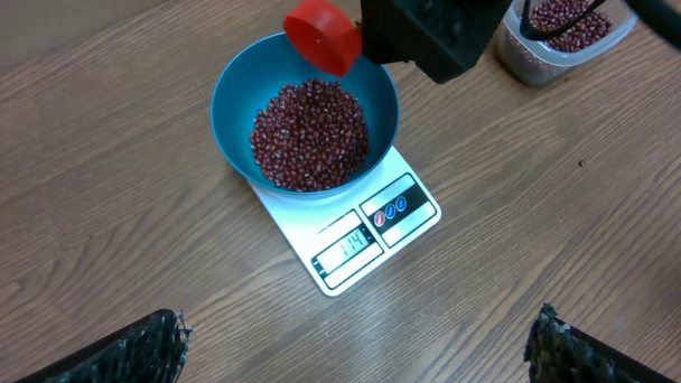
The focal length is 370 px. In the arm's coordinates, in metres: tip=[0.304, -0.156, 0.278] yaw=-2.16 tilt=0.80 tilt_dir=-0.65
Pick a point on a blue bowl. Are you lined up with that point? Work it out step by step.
Blue bowl: at (267, 66)
Going straight down, the gripper lands at: (338, 331)
Offset right in the image ≈ -0.081 m
Offset up in the image ≈ 0.248 m
Image right, in the arm's axes = (cos(yaw), sin(yaw)) = (cos(-2.16), sin(-2.16)) = (-0.556, -0.831)
Image up, in the arm's axes = (-sin(yaw), cos(yaw)) = (0.831, -0.556)
Move = offset right * image right + offset up * image up = -0.081 * (-0.556, -0.831) + 0.248 * (0.831, -0.556) = (0.251, -0.071) m
New position = tip + move = (0.304, -0.156) + (0.251, -0.071) = (0.555, -0.227) m
Length of the move = sqrt(0.251^2 + (-0.071)^2) = 0.261 m
Lined up (within 0.02 m)? 0.261 >= 0.02, so no
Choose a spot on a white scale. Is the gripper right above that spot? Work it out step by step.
White scale: at (347, 230)
Going straight down, the gripper lands at: (338, 331)
Offset right in the image ≈ 0.006 m
Offset up in the image ≈ 0.099 m
Image right, in the arm's axes = (cos(yaw), sin(yaw)) = (cos(-2.16), sin(-2.16)) = (-0.556, -0.831)
Image up, in the arm's axes = (-sin(yaw), cos(yaw)) = (0.831, -0.556)
Move = offset right * image right + offset up * image up = 0.006 * (-0.556, -0.831) + 0.099 * (0.831, -0.556) = (0.079, -0.060) m
New position = tip + move = (0.304, -0.156) + (0.079, -0.060) = (0.383, -0.216) m
Length of the move = sqrt(0.079^2 + (-0.060)^2) = 0.099 m
Lined up (within 0.02 m)? 0.099 >= 0.02, so no
